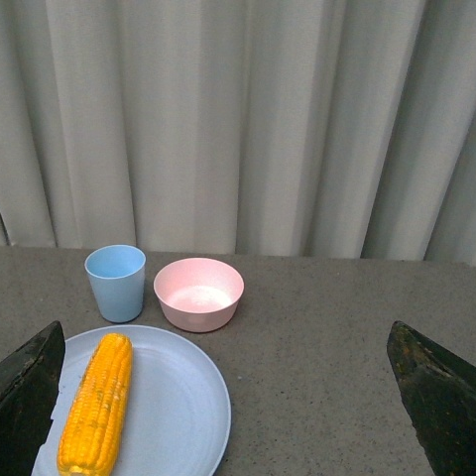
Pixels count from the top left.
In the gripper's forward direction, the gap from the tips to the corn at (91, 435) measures 13.0 centimeters.
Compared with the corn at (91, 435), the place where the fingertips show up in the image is higher.
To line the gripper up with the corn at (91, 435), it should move 8.8 centimeters to the left and 23.9 centimeters down.
